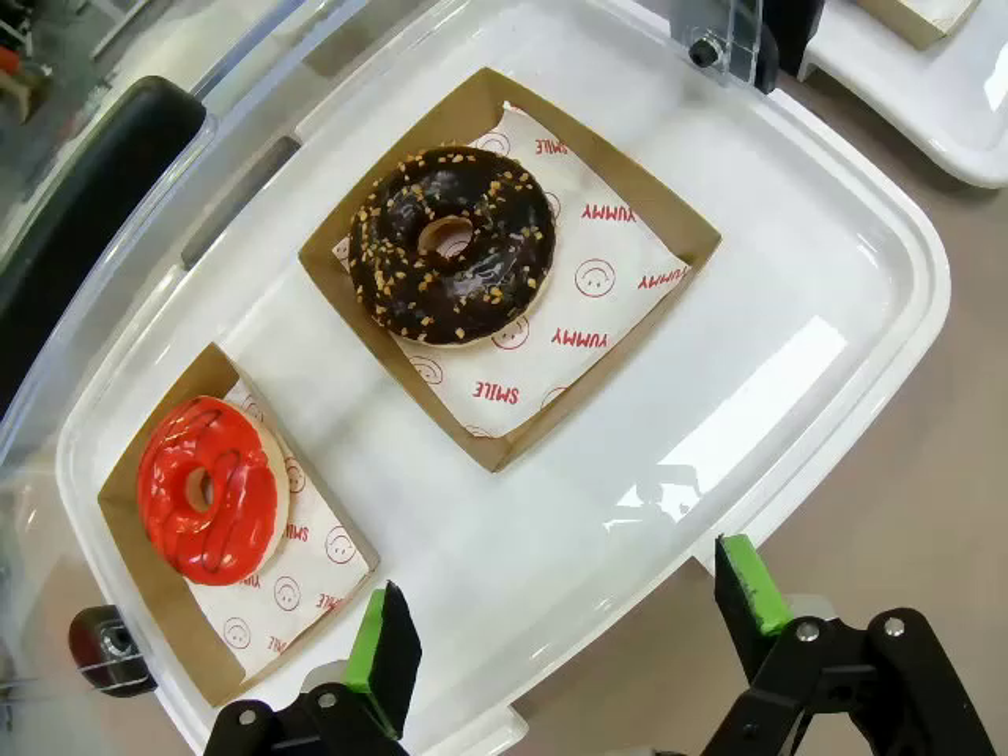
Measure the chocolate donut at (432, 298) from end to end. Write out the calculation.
Real size: about 8.8 cm
Opposite edges: (350, 245), (553, 245)
Apparent size = 553 - 350 = 203 px
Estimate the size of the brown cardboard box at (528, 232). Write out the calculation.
Real size: about 13.8 cm
Opposite edges: (392, 374), (612, 146)
Apparent size = sqrt((612 - 392)^2 + (374 - 146)^2) = 317 px
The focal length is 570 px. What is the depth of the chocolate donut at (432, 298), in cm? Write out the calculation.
Depth = focal length * real size / apparent size = 570 * 8.8 / 203 = 24.7 cm
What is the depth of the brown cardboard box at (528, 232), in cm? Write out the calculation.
Depth = focal length * real size / apparent size = 570 * 13.8 / 317 = 24.8 cm
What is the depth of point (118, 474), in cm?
27.6
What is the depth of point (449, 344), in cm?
23.1
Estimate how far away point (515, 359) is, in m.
0.248
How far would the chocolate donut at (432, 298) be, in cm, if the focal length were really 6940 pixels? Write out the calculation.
Depth = focal length * real size / apparent size = 6940 * 8.8 / 203 = 300.8 cm
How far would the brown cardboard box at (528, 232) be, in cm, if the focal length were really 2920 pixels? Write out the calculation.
Depth = focal length * real size / apparent size = 2920 * 13.8 / 317 = 127.1 cm
